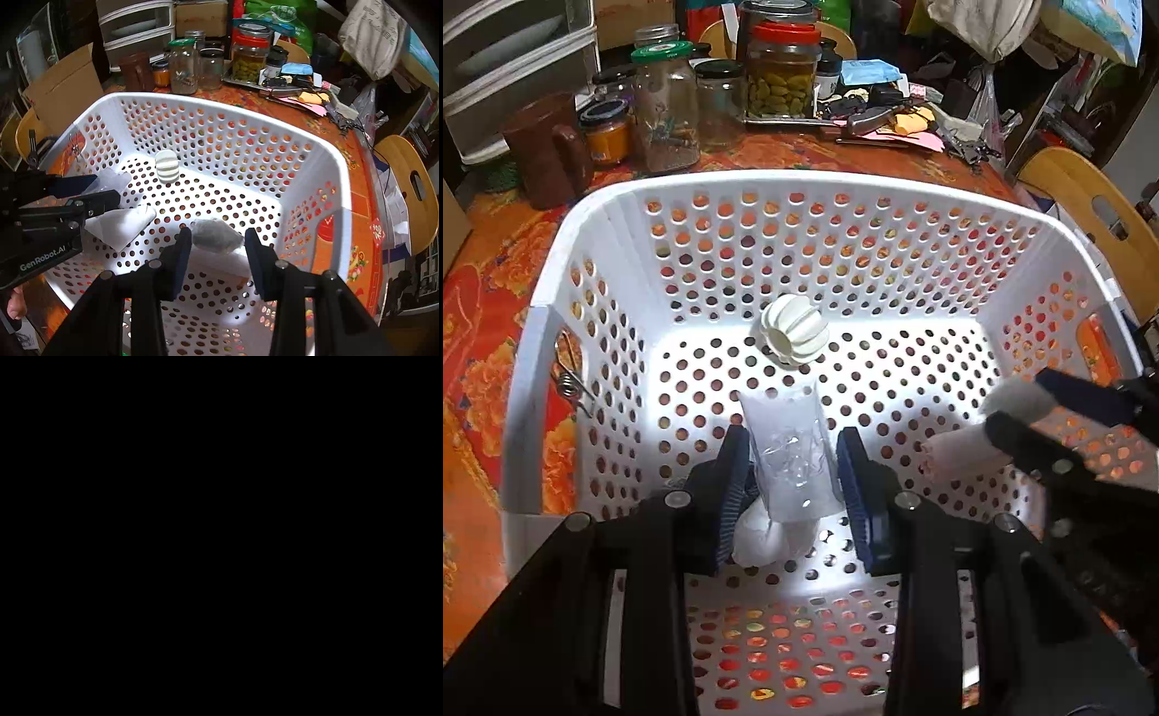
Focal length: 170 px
(1) What's the distance to the ribbed ball @ <167, 165> from the camera position in metres?
Solution: 0.210 m
(2) Which is nearest the camera out of point <218, 130> and point <123, 86>?
Solution: Point <218, 130>
(3) Which is farther out, point <187, 302> or point <266, 181>?
Solution: Point <266, 181>
(4) camera to point <184, 158> distance pls
Answer in metres.
Solution: 0.233 m
(5) how far away is the ribbed ball @ <167, 165> from point <266, 181>
Answer in metres.
Solution: 0.131 m
(6) What distance separates point <127, 133> from the camera in metres?
Solution: 0.226 m
(7) How far is point <245, 215> from where the picture was taken in metres?
Solution: 0.215 m
